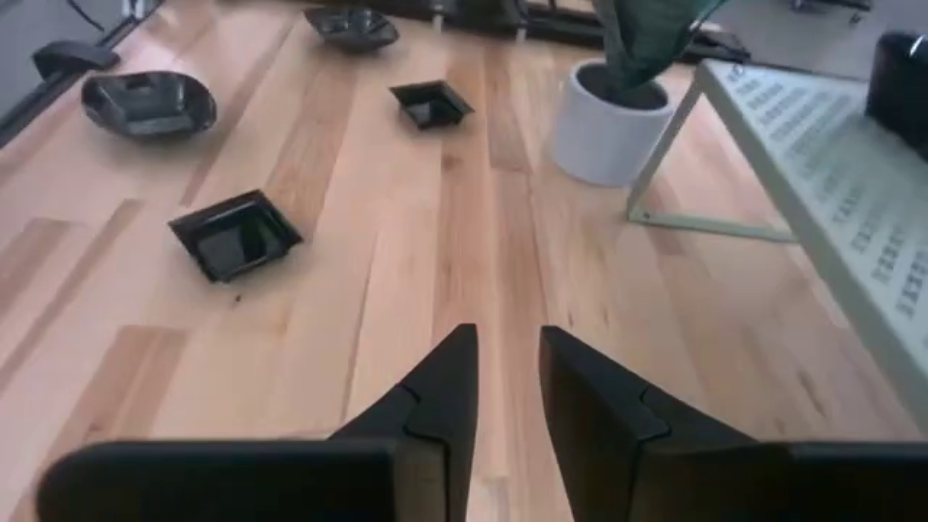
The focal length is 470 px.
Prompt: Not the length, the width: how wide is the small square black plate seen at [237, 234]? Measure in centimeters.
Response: 6.0 centimeters or so.

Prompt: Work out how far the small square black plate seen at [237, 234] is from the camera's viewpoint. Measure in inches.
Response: 12.3 inches, roughly.

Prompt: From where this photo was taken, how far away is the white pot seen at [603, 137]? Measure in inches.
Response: Around 15.4 inches.

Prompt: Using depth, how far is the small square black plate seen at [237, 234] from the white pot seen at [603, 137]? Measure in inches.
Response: 11.5 inches or so.

